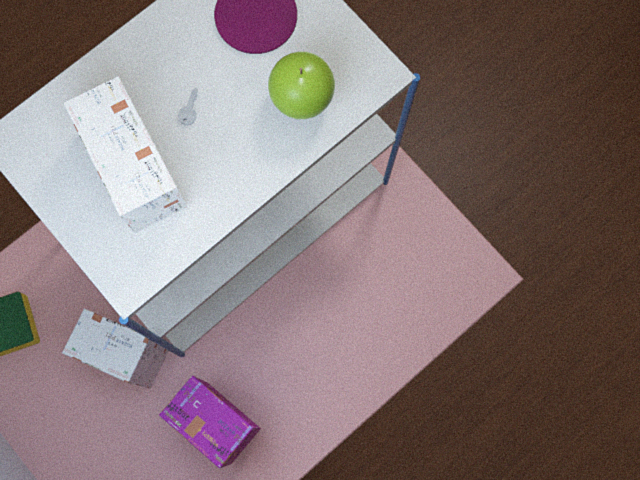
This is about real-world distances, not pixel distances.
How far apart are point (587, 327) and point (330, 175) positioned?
1.239m

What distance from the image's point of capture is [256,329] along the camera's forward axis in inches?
49.04

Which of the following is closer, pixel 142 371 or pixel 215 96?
pixel 215 96

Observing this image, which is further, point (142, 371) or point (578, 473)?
point (578, 473)

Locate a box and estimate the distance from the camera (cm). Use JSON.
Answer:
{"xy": [124, 155], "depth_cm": 81.5}

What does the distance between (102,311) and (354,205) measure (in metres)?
0.397

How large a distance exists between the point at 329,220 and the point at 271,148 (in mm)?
385

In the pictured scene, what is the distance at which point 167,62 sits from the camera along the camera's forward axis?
2.998 ft

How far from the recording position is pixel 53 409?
1219 millimetres

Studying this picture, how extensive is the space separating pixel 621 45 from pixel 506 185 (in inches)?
19.64

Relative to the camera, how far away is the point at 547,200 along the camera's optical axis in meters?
2.175

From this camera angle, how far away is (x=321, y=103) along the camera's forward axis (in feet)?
2.816

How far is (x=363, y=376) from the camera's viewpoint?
123.2cm

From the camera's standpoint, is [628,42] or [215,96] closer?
[215,96]

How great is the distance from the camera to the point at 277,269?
1.252 metres

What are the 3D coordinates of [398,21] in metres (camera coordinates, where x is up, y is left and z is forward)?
(0.576, -0.207, 2.278)

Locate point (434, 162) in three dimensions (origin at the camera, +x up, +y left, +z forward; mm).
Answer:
(197, -291, 2194)

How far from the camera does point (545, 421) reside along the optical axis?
2.057m
